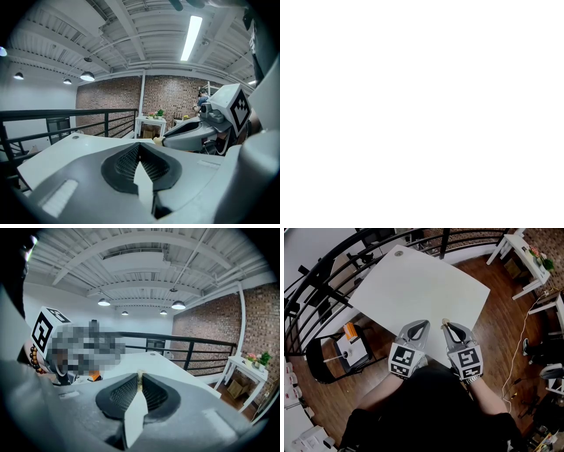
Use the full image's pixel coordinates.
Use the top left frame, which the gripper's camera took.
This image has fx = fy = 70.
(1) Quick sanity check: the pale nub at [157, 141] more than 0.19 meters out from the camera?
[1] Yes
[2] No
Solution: [2] No
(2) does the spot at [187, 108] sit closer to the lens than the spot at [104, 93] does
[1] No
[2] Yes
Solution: [2] Yes
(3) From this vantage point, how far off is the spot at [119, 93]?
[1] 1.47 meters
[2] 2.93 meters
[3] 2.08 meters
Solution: [2] 2.93 meters
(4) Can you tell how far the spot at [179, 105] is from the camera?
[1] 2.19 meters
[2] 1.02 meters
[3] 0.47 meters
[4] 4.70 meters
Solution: [1] 2.19 meters
